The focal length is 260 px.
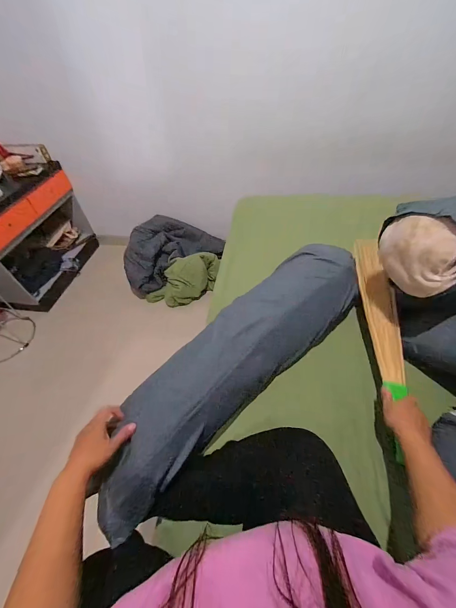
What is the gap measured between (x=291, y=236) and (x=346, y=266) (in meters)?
0.284

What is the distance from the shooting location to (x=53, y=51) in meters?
1.478

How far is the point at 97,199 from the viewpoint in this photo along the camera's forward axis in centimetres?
196.9

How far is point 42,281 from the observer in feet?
5.769

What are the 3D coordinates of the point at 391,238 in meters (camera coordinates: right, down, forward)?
(0.367, -0.147, 0.574)

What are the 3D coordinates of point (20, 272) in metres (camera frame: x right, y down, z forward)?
(-1.321, -0.200, 1.627)

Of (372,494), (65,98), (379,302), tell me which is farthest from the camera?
(65,98)

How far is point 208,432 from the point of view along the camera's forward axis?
21.25 inches

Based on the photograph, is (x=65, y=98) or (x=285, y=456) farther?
(x=65, y=98)

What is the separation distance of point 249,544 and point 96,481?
336 mm

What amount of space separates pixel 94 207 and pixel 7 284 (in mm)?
822

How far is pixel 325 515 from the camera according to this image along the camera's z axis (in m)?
0.432

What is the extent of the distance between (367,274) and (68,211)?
6.744 feet

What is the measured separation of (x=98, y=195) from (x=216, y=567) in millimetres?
2255

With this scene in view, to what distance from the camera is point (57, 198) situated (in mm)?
1754

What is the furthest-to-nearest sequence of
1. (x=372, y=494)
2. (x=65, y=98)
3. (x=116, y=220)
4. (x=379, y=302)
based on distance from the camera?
1. (x=116, y=220)
2. (x=65, y=98)
3. (x=379, y=302)
4. (x=372, y=494)

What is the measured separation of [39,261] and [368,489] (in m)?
2.114

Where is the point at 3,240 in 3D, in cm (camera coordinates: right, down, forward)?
(-121.2, -34.3, 138.5)

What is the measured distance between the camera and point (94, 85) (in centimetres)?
162.4

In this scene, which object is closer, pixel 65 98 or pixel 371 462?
pixel 371 462

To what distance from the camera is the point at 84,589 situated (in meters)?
0.480

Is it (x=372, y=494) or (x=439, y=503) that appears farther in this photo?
(x=372, y=494)

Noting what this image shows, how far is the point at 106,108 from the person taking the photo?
5.612 ft
